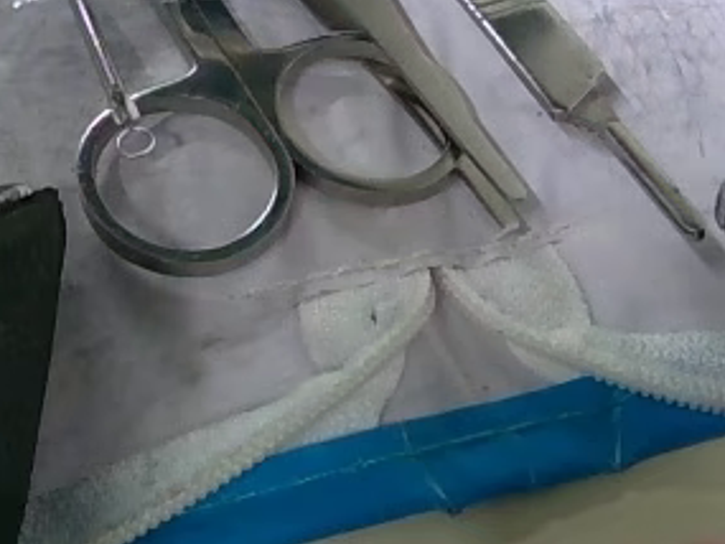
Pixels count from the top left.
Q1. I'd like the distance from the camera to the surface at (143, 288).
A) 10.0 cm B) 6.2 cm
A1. A) 10.0 cm

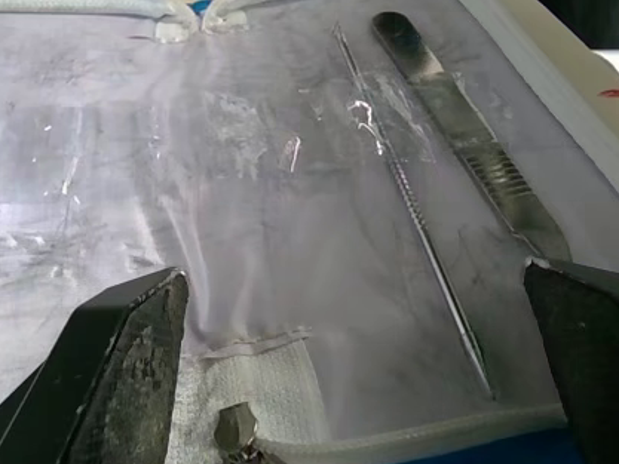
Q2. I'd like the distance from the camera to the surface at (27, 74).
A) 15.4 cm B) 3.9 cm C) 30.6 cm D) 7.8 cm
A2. A) 15.4 cm

